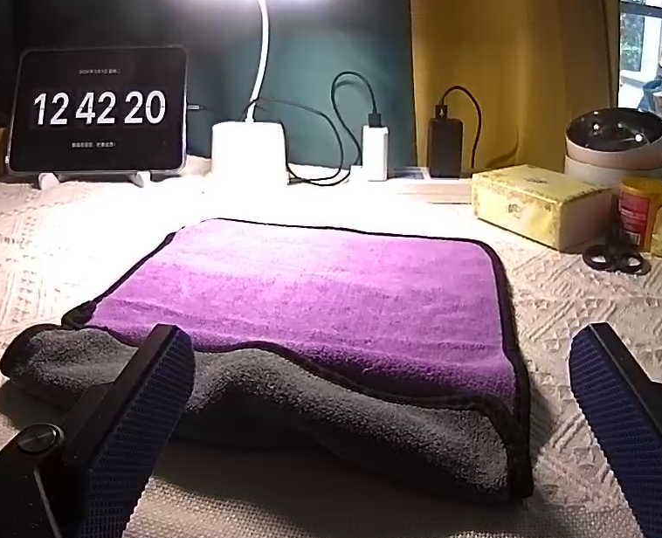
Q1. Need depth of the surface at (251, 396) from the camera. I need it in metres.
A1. roughly 0.252 m

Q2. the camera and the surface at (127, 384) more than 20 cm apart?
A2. no

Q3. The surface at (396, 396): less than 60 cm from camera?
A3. yes

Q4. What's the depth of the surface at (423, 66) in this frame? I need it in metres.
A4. roughly 0.648 m

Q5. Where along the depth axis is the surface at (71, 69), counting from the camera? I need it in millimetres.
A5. roughly 648 mm

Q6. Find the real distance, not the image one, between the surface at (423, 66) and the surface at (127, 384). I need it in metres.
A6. roughly 0.641 m

